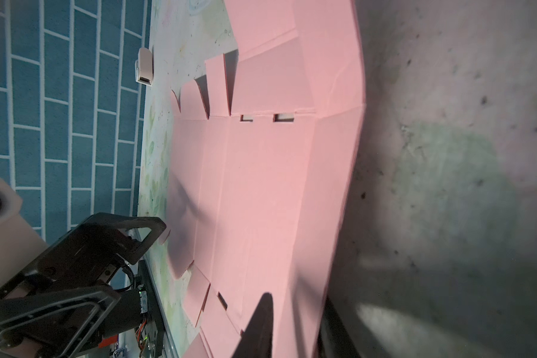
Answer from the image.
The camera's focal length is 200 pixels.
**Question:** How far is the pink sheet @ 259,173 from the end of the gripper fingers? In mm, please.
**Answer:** about 73 mm

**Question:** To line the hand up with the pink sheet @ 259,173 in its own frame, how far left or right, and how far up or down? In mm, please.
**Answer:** left by 19 mm, up by 35 mm

